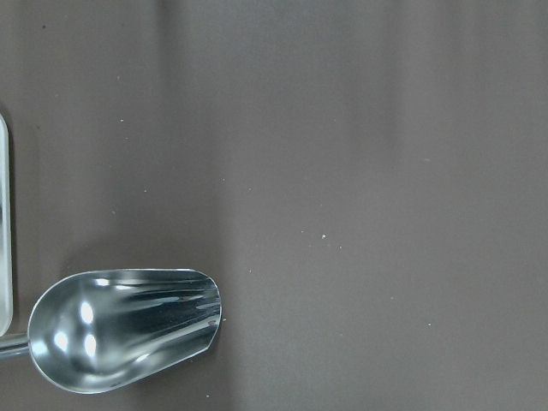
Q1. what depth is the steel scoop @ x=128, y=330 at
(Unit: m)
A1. About 0.337 m from the camera.

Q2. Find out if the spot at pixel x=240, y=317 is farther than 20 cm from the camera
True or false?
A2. true

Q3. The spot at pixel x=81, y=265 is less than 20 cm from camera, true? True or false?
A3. false

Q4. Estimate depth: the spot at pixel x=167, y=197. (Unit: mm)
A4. I'd say 346 mm.

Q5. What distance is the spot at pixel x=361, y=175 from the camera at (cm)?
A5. 34.1 cm or so.

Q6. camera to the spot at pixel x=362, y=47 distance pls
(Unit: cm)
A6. That's 33.6 cm.

